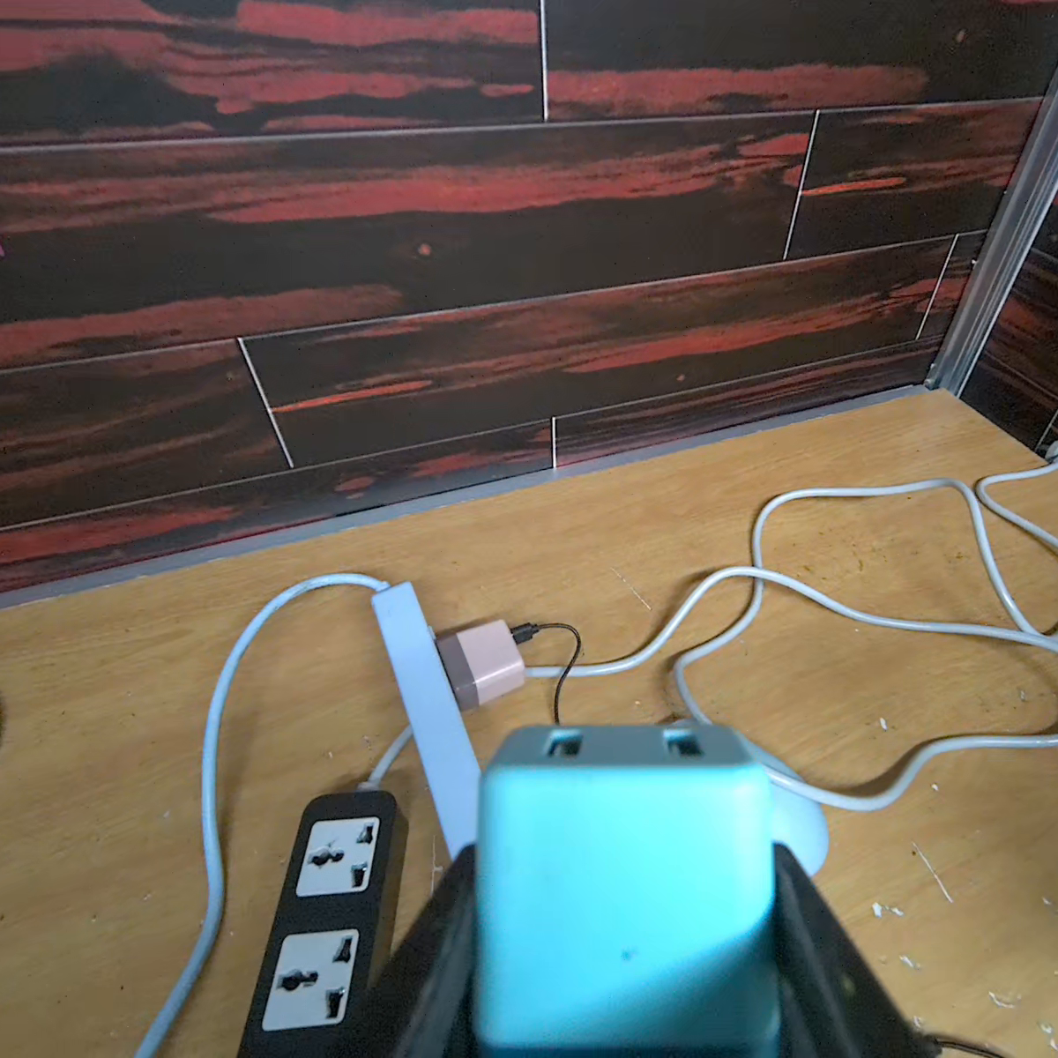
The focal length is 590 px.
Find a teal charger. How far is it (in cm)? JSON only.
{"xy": [624, 846], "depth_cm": 7.0}
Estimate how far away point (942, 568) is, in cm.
49.1
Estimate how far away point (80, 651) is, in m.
0.407
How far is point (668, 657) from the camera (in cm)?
42.3
